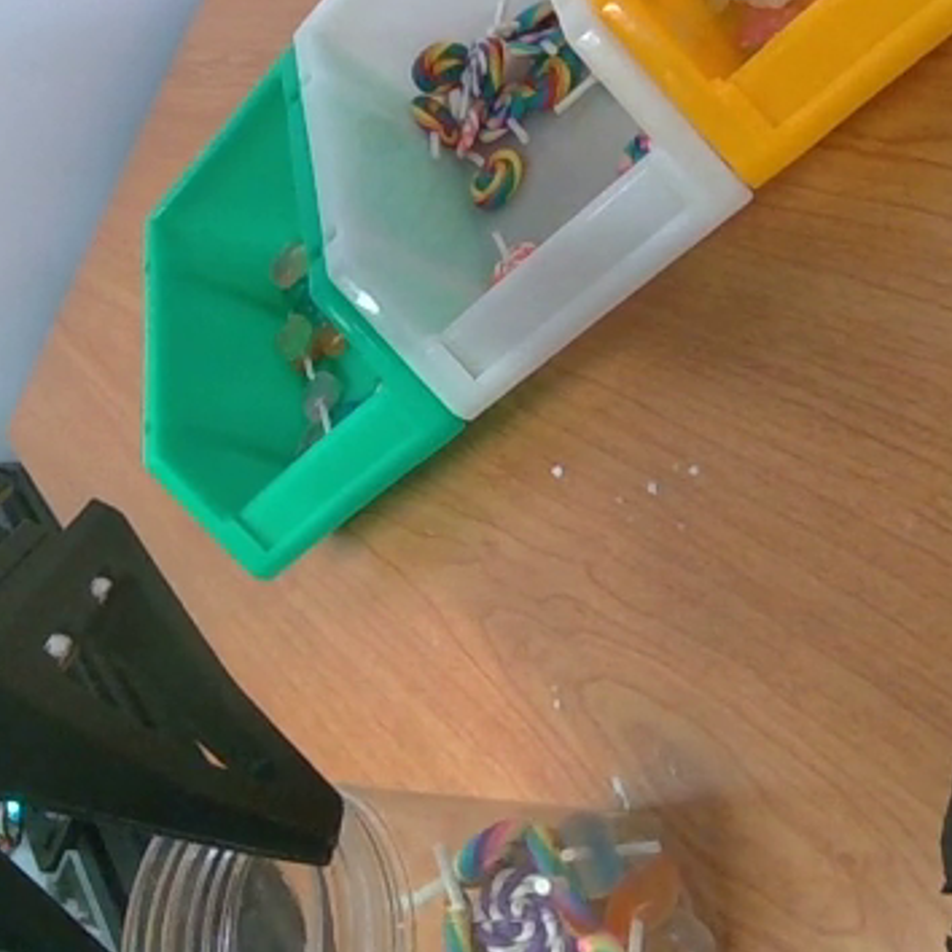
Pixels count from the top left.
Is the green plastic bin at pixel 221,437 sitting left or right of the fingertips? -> left
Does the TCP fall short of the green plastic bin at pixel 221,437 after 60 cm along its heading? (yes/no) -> no
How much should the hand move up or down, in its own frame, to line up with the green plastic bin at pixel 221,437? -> down 13.2 cm
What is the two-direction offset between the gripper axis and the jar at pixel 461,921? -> right 0.2 cm; down 15.5 cm
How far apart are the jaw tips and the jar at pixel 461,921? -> approx. 18.7 cm
